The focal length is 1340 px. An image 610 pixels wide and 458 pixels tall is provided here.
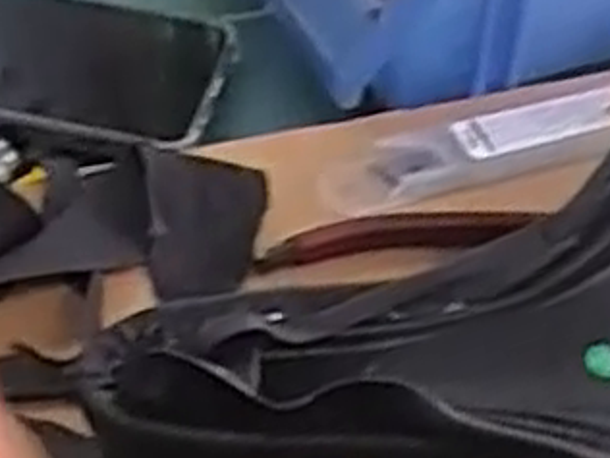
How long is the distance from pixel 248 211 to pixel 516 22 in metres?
0.12

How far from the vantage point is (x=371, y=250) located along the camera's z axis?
1.330 feet

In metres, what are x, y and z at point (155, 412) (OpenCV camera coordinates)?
(-0.035, 0.043, 0.316)

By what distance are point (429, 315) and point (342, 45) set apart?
13.9 cm

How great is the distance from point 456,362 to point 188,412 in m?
0.07

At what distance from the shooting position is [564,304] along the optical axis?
343 millimetres

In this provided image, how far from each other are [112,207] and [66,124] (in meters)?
0.05

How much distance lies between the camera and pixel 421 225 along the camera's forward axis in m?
0.41

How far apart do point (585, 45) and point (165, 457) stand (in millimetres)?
247

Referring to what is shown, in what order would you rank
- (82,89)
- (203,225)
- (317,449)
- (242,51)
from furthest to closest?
1. (242,51)
2. (82,89)
3. (203,225)
4. (317,449)

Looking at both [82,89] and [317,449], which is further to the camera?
[82,89]

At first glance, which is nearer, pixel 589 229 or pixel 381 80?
pixel 589 229

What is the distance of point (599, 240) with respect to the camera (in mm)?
352

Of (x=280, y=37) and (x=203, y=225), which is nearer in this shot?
(x=203, y=225)

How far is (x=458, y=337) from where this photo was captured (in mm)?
339

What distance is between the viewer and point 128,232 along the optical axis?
0.40 m

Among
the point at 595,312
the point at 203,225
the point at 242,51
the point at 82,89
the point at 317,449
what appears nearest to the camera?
the point at 317,449

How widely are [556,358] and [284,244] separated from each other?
98mm

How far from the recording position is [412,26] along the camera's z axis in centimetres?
43.7

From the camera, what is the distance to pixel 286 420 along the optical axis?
0.31m

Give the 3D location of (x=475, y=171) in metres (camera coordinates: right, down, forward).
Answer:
(0.055, -0.019, 0.430)

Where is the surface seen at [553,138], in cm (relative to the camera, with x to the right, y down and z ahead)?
(8.2, -3.0, 44.0)

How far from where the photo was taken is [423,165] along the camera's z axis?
0.43 meters
